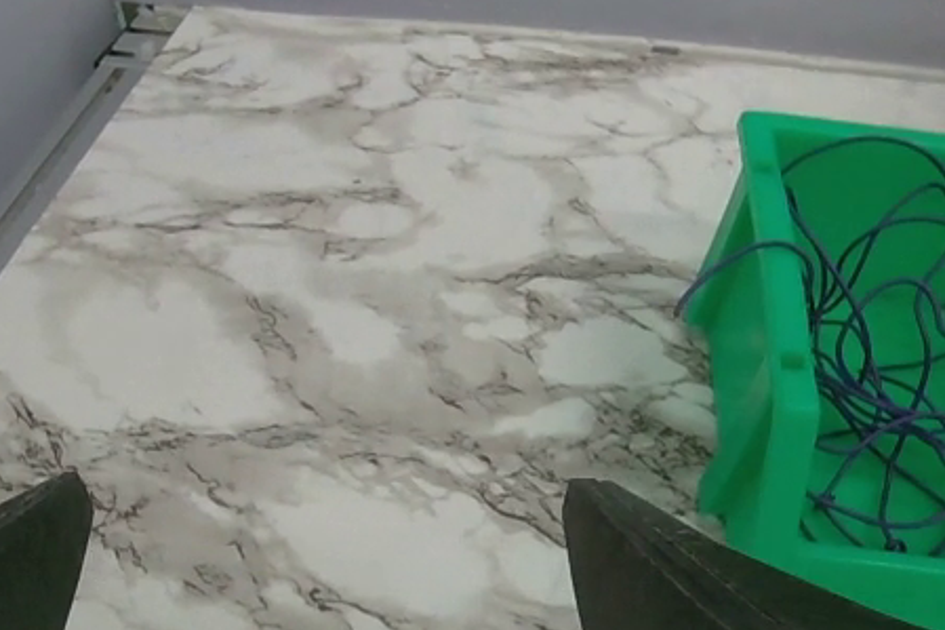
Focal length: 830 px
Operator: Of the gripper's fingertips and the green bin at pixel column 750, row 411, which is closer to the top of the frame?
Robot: The green bin at pixel column 750, row 411 is nearer the top of the frame than the gripper's fingertips.
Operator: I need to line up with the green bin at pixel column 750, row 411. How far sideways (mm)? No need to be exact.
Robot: Estimate: 121mm right.
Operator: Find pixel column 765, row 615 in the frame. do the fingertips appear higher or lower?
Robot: In the frame, the fingertips appear higher than pixel column 765, row 615.
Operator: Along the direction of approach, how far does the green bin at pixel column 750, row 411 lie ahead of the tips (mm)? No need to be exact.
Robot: Roughly 72mm.
